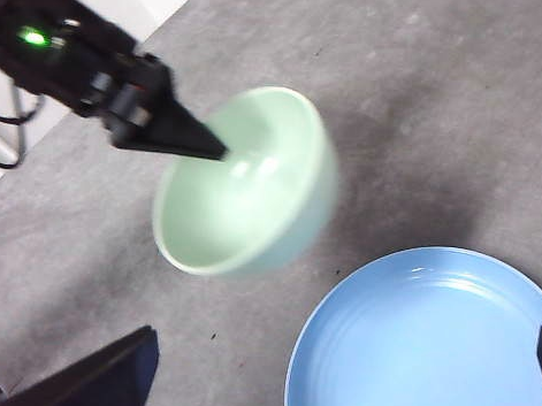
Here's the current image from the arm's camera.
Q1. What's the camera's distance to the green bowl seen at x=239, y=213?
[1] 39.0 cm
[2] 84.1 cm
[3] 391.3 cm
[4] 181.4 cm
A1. 1

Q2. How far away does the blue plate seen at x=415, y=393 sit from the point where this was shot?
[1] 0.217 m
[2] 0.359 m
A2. 2

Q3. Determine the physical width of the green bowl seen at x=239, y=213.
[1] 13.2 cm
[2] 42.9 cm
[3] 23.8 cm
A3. 1

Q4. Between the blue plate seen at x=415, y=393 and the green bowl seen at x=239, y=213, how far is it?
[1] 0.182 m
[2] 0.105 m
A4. 1

